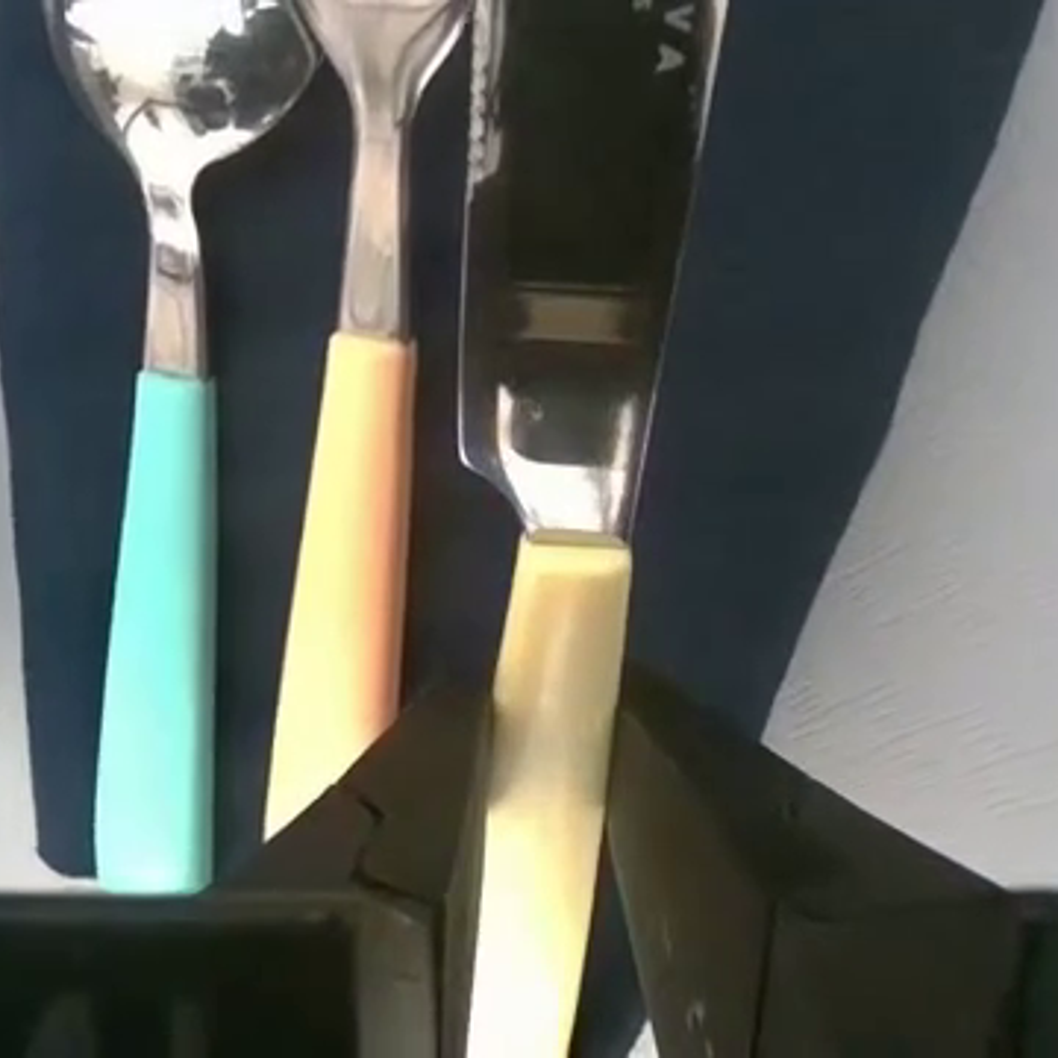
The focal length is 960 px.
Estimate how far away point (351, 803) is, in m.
0.071
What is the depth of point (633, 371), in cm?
9.8
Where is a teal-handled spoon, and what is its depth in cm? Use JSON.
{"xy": [163, 559], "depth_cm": 13.9}
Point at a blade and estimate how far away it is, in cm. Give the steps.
Position in the image: (586, 265)
Edge pixels: (464, 260), (676, 269)
Span in the image = sqrt((676 - 464)^2 + (269 - 260)^2) = 212 px
True span ≈ 2.1 cm
Depth = focal length * true span / span in the image = 960 * 2.1 / 212 = 9.5 cm
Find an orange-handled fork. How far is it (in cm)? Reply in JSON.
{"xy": [339, 559], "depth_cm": 12.2}
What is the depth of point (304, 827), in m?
0.067
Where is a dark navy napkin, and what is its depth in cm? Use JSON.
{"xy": [827, 351], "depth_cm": 9.9}
